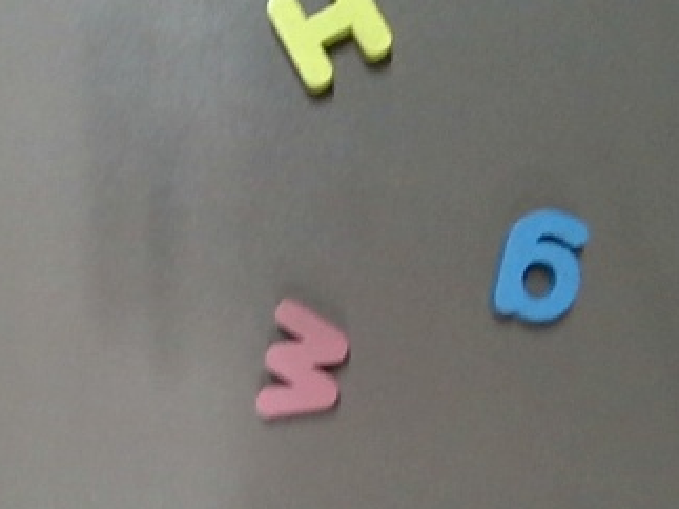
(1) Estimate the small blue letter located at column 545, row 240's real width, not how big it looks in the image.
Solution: 2.4 cm
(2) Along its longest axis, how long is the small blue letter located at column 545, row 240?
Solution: 3.4 cm
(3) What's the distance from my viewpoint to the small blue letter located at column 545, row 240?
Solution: 24.8 cm
